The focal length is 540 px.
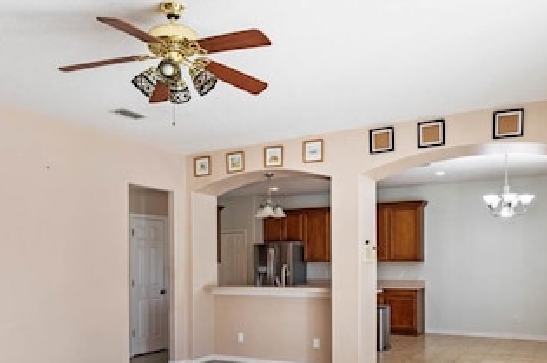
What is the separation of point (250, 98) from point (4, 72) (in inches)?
79.4

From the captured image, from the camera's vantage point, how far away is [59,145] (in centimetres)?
554

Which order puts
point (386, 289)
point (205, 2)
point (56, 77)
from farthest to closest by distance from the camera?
point (386, 289) → point (56, 77) → point (205, 2)

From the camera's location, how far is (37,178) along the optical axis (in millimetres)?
5244

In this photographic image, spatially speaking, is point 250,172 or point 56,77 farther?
point 250,172

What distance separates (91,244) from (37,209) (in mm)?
762

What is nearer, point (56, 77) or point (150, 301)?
point (56, 77)

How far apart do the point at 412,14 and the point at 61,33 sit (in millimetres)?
2199

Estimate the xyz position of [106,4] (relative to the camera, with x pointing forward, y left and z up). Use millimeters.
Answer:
(3161, 954, 989)

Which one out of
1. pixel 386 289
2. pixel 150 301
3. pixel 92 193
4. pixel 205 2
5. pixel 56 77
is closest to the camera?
pixel 205 2

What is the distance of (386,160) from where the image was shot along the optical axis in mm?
5968

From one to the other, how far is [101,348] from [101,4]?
12.9 feet

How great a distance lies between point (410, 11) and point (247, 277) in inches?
315

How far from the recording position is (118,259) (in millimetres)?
6095

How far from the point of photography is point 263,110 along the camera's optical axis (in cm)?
537

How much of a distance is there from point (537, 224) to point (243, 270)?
210 inches

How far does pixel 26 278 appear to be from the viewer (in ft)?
16.4

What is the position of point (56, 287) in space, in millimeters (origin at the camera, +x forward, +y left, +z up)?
(5298, 2222, -1087)

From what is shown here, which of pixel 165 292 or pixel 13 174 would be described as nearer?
pixel 13 174

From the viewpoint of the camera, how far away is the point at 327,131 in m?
6.27

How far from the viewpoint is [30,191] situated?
515cm

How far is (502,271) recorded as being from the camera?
9.27 metres

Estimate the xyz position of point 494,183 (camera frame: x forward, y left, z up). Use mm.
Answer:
(9564, -3783, -76)
